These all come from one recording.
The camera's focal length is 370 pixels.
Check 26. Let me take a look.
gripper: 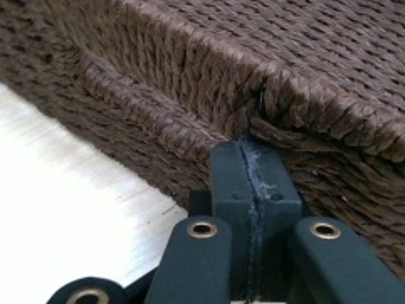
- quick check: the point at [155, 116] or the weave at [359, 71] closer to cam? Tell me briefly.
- The point at [155, 116] is nearer the lens.
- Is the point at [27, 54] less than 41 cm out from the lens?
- Yep
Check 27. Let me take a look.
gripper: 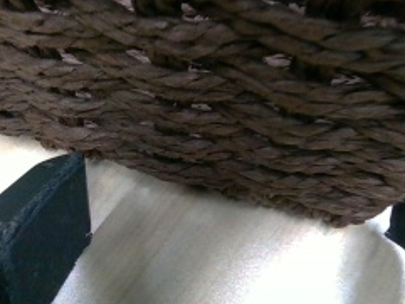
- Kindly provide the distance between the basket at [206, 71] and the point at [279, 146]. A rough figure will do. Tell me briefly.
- The distance is about 2 cm.
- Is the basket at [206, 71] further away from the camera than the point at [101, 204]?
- Nope
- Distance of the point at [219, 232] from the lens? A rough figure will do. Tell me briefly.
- 11 cm, roughly.
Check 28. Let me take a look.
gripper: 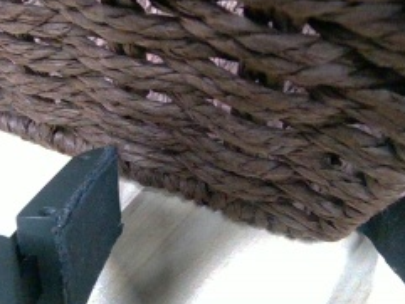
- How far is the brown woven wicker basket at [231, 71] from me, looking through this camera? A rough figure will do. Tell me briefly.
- Depth: 6 cm.
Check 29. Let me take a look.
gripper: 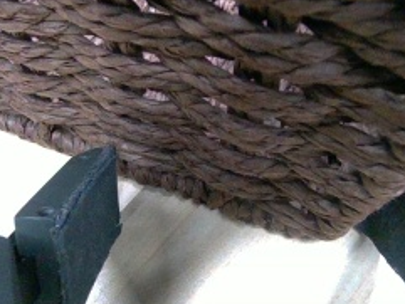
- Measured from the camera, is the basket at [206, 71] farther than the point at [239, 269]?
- Nope
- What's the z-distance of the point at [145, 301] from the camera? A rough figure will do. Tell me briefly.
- I'd say 10 cm.
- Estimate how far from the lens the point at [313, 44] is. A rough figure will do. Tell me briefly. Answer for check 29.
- 5 cm from the camera.
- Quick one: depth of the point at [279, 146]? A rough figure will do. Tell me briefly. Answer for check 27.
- Roughly 7 cm from the viewpoint.
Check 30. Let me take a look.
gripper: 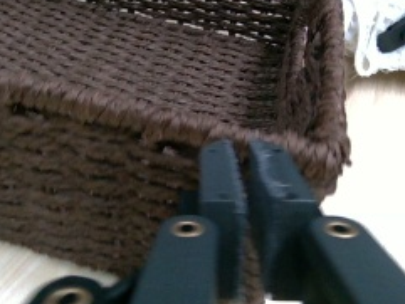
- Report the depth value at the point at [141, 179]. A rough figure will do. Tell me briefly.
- Approximately 14 cm.
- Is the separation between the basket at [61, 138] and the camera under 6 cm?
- Nope
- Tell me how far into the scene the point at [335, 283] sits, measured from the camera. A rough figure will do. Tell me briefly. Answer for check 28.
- 10 cm or so.
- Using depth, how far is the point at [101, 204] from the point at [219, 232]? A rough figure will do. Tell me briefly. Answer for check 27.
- That's roughly 4 cm.
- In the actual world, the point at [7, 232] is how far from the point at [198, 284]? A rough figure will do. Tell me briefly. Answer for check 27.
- Around 6 cm, point to point.
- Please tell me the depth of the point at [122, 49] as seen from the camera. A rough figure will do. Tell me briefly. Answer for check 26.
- Maybe 13 cm.
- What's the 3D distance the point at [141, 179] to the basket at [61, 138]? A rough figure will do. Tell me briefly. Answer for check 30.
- Roughly 3 cm in a straight line.
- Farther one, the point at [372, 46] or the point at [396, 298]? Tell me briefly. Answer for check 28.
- That would be the point at [396, 298].
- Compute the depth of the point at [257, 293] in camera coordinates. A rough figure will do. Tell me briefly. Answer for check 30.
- Approximately 18 cm.
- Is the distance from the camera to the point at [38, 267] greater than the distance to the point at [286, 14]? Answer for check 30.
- Nope
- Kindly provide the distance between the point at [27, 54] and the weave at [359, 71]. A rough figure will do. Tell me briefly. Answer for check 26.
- Close to 20 cm.
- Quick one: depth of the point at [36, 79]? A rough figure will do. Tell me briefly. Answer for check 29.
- Estimated at 9 cm.
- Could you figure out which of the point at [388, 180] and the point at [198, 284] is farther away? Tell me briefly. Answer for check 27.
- I'd go with the point at [198, 284].
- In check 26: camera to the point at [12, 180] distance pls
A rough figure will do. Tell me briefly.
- Around 21 cm.
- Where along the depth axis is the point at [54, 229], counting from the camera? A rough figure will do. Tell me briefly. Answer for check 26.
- Around 19 cm.
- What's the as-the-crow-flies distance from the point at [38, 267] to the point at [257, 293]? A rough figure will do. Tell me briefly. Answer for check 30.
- ~12 cm
